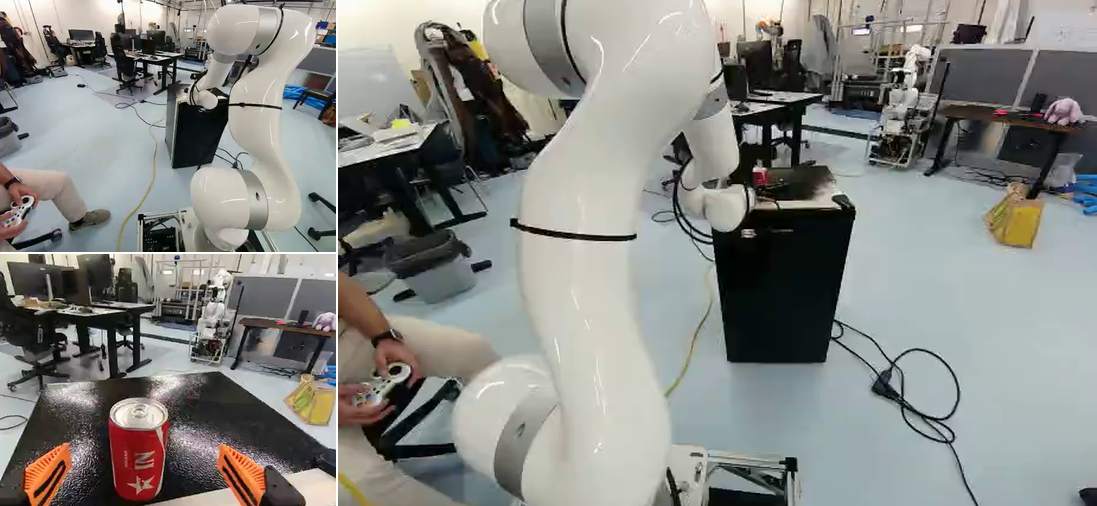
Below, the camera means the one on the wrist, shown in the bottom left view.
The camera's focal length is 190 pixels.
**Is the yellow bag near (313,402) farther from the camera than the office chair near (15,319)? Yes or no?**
Yes

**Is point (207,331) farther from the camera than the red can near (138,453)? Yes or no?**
Yes

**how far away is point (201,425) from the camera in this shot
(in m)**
0.333 meters

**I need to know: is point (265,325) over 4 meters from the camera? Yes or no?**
No

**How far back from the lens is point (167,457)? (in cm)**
25.5 centimeters

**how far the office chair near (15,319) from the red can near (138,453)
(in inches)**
76.1 inches

